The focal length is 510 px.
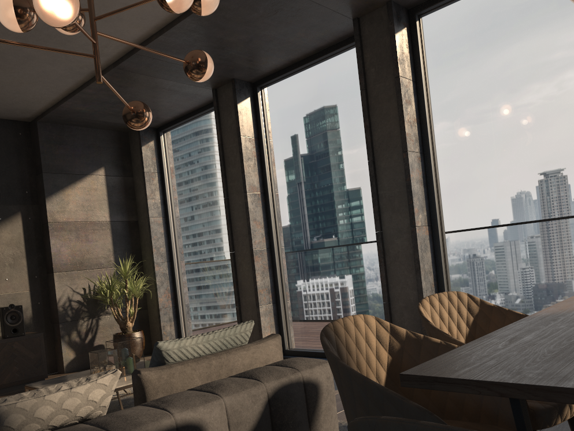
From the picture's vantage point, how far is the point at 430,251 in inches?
165

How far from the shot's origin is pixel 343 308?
4922mm

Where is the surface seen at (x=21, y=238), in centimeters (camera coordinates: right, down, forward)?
(-313, 27, 602)

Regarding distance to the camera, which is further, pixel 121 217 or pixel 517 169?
pixel 121 217

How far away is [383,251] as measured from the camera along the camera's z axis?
4280mm

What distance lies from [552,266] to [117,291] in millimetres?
4536

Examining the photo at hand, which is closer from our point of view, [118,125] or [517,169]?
[517,169]

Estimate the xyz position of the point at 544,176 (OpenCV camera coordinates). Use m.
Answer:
(1.84, -0.28, 3.69)

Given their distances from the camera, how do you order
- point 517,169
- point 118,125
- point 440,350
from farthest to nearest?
point 118,125
point 517,169
point 440,350

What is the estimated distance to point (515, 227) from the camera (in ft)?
12.5

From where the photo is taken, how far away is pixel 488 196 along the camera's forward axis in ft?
13.0

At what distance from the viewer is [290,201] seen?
539 centimetres

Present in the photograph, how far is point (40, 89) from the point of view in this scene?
211 inches

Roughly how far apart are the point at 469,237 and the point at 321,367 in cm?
233

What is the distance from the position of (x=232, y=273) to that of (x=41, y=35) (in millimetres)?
2828

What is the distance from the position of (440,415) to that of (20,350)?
5.03m

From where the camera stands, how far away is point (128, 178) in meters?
6.94

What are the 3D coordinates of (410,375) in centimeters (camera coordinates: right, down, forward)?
(27, 34, 107)

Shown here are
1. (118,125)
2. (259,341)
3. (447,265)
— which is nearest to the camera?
(259,341)

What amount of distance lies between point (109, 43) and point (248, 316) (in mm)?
2939

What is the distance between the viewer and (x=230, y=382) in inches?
75.7

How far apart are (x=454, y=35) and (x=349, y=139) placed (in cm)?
123

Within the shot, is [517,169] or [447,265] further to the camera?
[447,265]
